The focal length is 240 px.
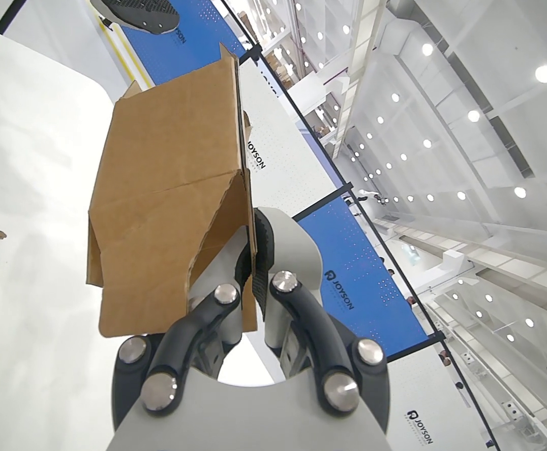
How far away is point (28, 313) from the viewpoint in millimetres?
245

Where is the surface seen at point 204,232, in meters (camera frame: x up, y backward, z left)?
(-0.004, -0.094, 0.027)

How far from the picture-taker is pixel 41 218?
0.303 meters

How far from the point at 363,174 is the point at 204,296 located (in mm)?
7901

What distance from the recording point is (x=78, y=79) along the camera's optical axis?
1.648 feet

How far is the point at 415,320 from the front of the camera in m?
1.935

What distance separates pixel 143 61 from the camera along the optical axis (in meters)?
2.332

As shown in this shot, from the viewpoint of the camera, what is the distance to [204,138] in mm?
110

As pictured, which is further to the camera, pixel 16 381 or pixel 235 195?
pixel 16 381

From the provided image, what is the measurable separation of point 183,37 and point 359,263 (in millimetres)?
2609

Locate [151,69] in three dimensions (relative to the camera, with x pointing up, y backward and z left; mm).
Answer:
(1571, -2337, 1252)

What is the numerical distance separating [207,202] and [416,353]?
8.292ft

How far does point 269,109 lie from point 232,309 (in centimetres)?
213.1

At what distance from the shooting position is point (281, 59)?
6.370 m

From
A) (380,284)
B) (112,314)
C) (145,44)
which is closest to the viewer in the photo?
(112,314)

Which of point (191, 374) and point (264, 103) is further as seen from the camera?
point (264, 103)

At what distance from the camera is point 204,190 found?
0.101 m

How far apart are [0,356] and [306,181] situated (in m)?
1.832

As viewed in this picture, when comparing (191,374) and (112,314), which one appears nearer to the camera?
(191,374)

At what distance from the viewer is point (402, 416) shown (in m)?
2.154

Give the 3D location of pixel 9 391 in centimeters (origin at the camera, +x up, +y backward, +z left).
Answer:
(-15.2, -20.0, 23.8)

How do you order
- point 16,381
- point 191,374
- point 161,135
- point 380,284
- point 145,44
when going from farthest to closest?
point 145,44 > point 380,284 > point 16,381 > point 161,135 > point 191,374

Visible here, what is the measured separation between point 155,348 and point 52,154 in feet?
1.503
